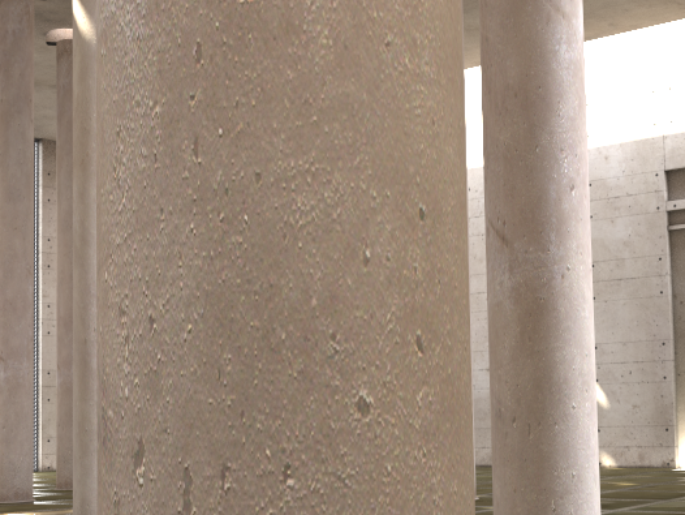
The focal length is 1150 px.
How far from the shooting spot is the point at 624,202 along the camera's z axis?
28909mm

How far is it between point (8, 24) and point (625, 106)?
14773 millimetres

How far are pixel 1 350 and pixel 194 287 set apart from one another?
71.3ft

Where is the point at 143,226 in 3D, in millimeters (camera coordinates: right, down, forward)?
(-378, -58, 2267)

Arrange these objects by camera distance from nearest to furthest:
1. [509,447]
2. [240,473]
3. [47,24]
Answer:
[240,473]
[509,447]
[47,24]

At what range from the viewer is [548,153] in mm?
8387

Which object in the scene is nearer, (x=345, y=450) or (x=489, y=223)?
(x=345, y=450)

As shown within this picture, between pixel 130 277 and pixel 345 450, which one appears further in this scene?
pixel 130 277

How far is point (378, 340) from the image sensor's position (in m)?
2.19

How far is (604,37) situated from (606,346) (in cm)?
766

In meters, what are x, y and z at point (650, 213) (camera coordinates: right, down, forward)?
(7.69, -1.12, 28.41)

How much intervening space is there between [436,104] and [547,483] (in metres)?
6.14

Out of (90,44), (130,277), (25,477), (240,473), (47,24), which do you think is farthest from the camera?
(47,24)

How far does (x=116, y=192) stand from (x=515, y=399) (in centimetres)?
624

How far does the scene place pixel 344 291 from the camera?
2.18 m

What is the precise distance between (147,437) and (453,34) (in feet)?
3.43

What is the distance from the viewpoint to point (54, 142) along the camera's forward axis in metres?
38.3

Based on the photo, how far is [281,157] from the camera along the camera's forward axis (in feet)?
7.19

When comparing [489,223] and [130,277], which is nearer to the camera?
[130,277]

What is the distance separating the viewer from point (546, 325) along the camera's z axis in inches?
323

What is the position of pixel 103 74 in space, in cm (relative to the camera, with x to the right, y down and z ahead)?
(-48, -37, 244)

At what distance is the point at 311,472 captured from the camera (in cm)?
211

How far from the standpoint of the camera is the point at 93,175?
1433 centimetres
